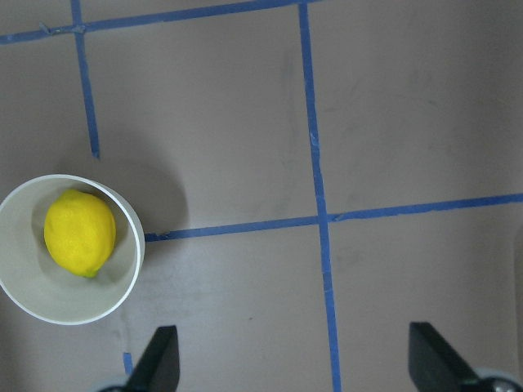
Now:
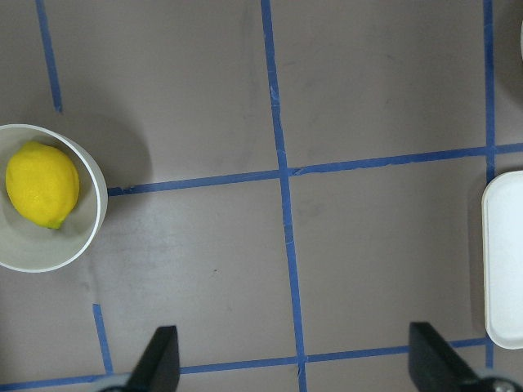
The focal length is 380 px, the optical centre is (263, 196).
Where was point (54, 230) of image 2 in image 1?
[89, 279]
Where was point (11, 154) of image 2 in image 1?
[48, 201]
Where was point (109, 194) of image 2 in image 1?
[146, 241]
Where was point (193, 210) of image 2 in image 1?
[229, 256]
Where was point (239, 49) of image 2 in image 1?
[278, 96]
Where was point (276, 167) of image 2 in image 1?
[315, 213]
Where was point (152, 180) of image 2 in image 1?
[188, 225]
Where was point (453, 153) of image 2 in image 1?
[499, 200]
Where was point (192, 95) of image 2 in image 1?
[231, 142]
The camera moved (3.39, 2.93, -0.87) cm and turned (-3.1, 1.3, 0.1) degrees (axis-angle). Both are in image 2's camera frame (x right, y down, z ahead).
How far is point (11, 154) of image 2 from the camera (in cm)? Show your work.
Match in image 1: (48, 201)
Lens distortion: small
Corrected for the turn = (48, 201) rotated by (3.1, -1.3, -0.1) degrees = (36, 181)
Shift in y = 181 − 154 = 27 px
Pixels from centre = 181 − 196 = -15 px
Depth = (focal length × move down − pixels from centre × move ahead) / shift = (380 × 2.93 − (-15) × (-0.87)) / 27 = (1113.4 − 13.05) / 27 = 1100.35 / 27 = 40.8 cm
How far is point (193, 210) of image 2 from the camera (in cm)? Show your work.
Match in image 1: (229, 256)
Lens distortion: small
Corrected for the turn = (229, 256) rotated by (3.1, -1.3, -0.1) degrees = (221, 235)
Shift in x = 221 − 193 = 28 px
Pixels from centre = 221 − 263 = -42 px
Depth = (focal length × move right − pixels from centre × move ahead) / shift = (380 × 3.39 − (-42) × (-0.87)) / 28 = (1288.2 − 36.54) / 28 = 1251.66 / 28 = 44.7 cm
